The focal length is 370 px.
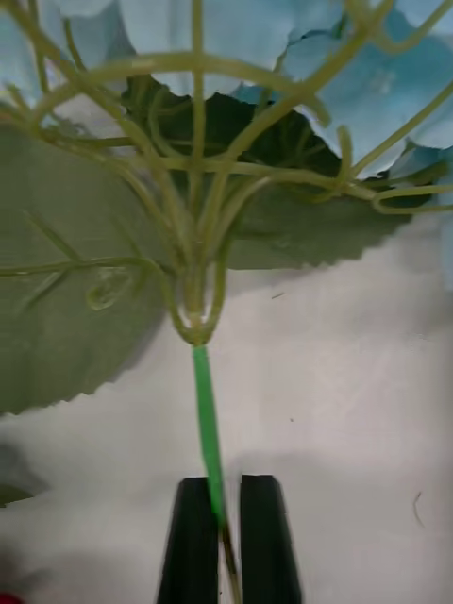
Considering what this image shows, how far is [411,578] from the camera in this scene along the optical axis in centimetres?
12.3

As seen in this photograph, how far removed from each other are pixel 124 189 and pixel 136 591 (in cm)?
13.4

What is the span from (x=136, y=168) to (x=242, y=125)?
3.0 cm

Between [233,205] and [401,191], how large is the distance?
0.150 feet

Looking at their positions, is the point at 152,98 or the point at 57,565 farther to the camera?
the point at 57,565

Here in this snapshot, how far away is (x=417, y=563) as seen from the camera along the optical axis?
4.80 inches

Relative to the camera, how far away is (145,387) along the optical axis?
0.114 m

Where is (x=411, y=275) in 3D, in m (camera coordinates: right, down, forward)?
(0.054, -0.008, 0.106)

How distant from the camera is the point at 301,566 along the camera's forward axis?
12.3 centimetres

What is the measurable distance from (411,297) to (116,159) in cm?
9.2

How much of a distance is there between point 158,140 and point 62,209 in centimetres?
3.4

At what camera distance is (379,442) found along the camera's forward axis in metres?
0.115

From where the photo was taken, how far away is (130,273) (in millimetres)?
108

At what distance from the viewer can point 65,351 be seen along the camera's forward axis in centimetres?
11.2

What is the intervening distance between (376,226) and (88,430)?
107 millimetres

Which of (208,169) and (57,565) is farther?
(57,565)

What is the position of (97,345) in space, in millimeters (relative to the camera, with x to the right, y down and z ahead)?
(-37, 13, 112)

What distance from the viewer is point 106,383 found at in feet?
0.374

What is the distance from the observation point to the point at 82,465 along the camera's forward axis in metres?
0.119

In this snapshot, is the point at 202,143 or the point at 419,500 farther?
the point at 419,500

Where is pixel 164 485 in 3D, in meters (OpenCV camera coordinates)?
(-0.018, 0.059, 0.119)
